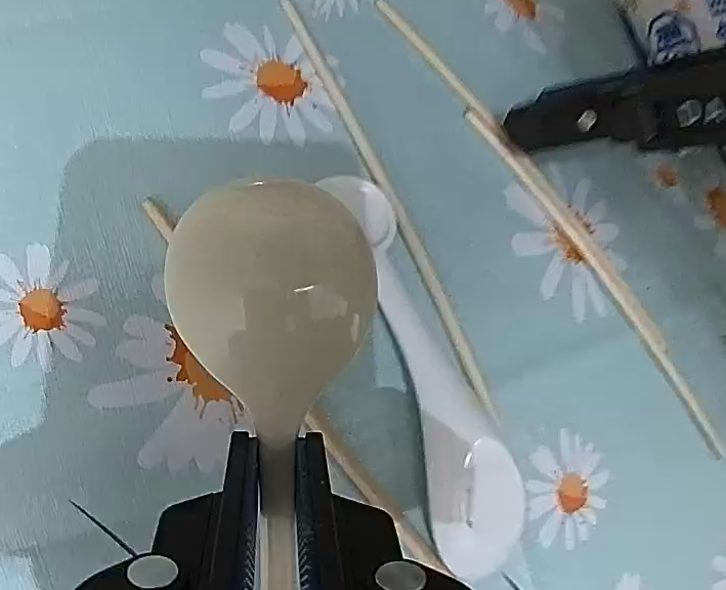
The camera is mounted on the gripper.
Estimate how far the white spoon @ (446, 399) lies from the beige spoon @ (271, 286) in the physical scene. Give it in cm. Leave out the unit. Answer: 7.8
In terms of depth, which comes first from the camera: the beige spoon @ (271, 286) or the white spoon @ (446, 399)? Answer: beige spoon
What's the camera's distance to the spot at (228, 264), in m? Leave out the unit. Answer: 0.127
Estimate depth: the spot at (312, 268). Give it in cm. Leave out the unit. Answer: 13.2
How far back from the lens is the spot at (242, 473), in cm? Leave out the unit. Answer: 10.4
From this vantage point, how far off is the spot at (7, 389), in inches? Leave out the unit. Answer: 5.9
